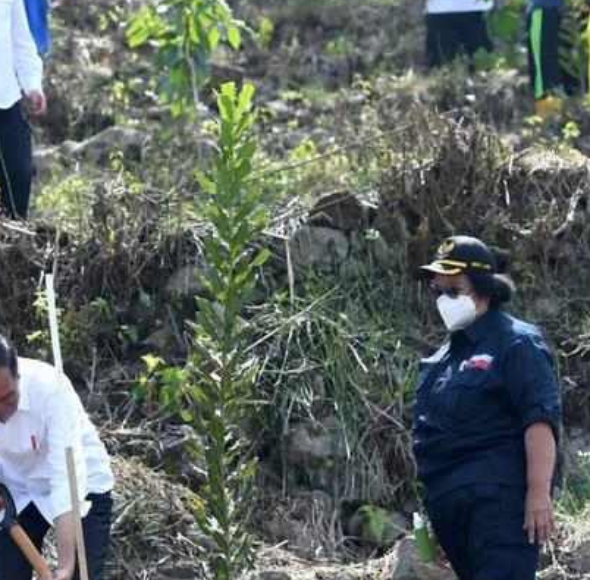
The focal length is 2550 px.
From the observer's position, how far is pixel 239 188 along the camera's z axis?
8.58 meters

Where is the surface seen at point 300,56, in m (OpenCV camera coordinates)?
(0.03, -1.50, 16.40)

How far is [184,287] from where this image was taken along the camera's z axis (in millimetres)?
11827

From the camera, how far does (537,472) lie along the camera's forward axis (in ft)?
29.0

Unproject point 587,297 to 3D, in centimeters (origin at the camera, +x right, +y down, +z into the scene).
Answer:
(136, 3, 1188)

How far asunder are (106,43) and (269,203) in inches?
188

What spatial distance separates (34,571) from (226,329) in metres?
1.21

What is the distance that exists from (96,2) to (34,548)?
8872 mm

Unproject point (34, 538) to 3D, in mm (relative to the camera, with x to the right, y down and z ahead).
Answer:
(-938, 893, 9166)

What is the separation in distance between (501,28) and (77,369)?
5.30m

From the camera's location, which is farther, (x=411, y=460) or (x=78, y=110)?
(x=78, y=110)

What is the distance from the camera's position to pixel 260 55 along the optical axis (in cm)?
1639

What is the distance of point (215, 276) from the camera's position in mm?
8778

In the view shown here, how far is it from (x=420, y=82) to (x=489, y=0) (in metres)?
0.69

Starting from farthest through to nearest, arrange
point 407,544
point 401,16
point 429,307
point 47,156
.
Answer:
1. point 401,16
2. point 47,156
3. point 429,307
4. point 407,544

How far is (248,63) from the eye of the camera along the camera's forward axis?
16.3 meters

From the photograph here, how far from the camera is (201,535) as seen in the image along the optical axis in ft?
34.0

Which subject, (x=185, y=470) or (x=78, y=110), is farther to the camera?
(x=78, y=110)

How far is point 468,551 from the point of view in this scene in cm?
907

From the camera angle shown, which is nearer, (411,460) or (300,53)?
(411,460)

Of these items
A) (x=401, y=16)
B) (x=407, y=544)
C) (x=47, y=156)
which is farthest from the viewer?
(x=401, y=16)

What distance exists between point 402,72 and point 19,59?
4.25m

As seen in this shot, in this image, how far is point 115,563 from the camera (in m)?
10.3
